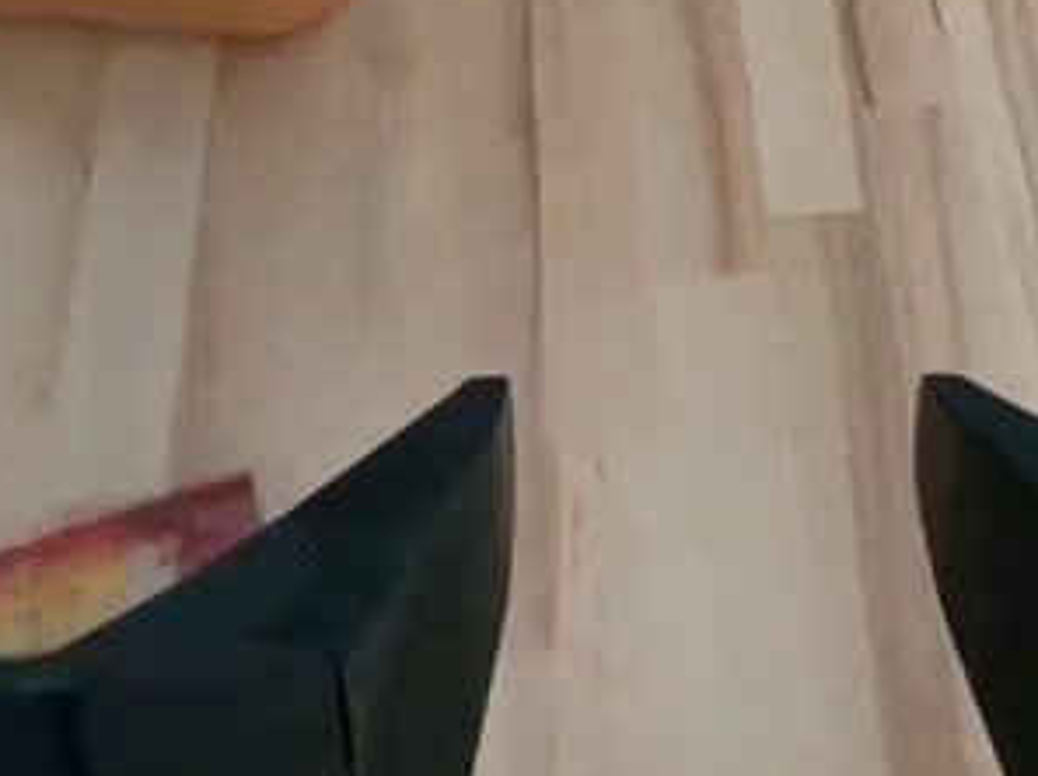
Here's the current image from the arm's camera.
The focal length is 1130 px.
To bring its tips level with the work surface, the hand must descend 313 millimetres.
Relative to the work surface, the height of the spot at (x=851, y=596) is 0 millimetres.
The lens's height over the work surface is 419 millimetres.
